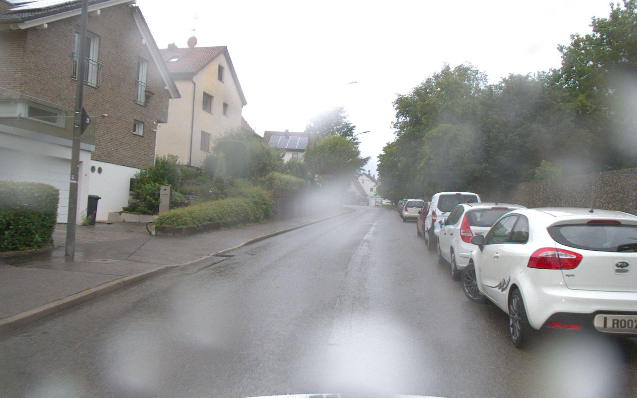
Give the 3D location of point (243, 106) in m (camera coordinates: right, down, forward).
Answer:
(-7.05, -7.39, 46.81)

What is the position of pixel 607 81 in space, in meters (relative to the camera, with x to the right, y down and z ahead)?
(19.59, -7.54, 36.93)

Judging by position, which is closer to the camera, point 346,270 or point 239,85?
point 346,270

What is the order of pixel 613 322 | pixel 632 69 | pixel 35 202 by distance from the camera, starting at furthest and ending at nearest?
pixel 632 69 > pixel 35 202 > pixel 613 322

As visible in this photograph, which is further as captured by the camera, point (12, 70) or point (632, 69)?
point (632, 69)

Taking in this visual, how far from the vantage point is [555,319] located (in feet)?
17.2

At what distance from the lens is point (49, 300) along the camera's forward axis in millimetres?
7189

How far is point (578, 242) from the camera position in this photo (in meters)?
5.69

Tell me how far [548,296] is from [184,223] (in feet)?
47.1

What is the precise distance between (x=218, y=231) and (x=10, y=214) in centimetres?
1025

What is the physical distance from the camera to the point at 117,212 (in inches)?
1006

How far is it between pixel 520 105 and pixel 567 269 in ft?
66.8

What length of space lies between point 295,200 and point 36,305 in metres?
31.8

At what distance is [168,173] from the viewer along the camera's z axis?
26.3m

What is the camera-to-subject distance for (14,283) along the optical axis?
8158 mm

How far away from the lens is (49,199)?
1185 cm

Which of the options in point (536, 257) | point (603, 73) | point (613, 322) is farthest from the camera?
point (603, 73)

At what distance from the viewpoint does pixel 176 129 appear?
38396 mm

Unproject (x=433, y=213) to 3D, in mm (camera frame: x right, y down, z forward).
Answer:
(3318, 519, 16197)

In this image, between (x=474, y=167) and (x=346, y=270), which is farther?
(x=474, y=167)

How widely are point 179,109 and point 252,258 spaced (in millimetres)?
27120

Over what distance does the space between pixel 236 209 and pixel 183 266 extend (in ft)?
40.1

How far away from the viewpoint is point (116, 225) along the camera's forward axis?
71.6 feet
